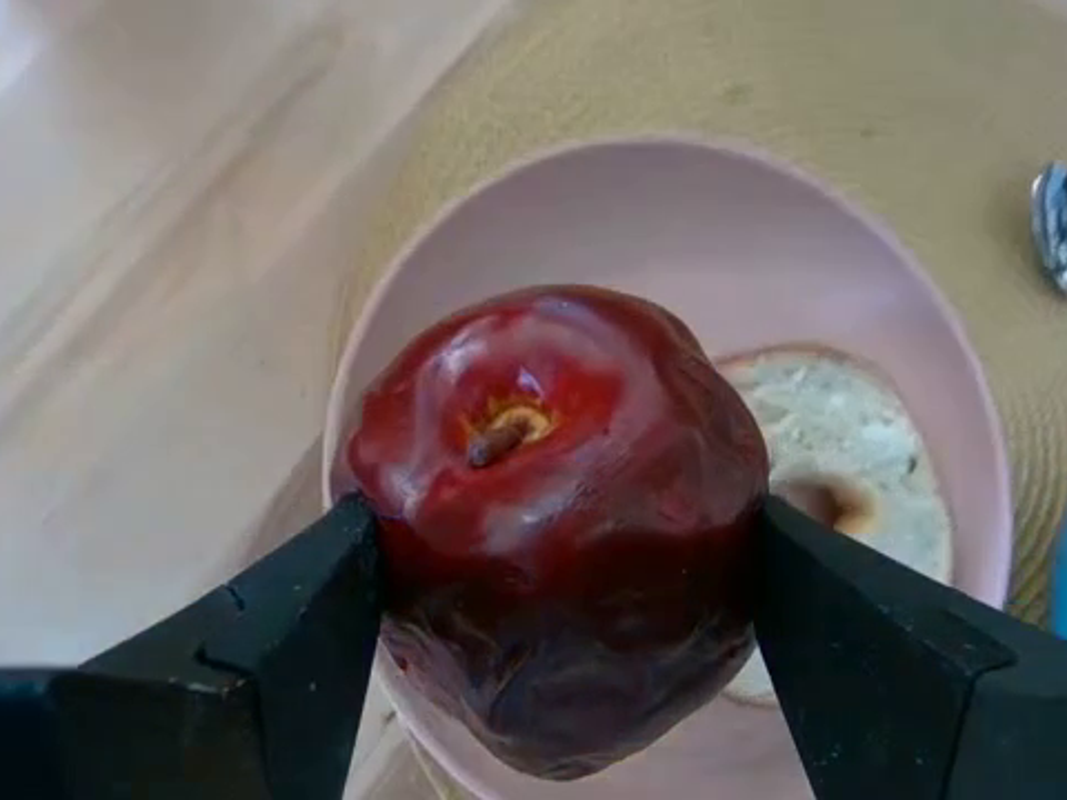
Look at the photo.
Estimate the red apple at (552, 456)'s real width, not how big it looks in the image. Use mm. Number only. 63
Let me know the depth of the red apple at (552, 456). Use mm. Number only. 94
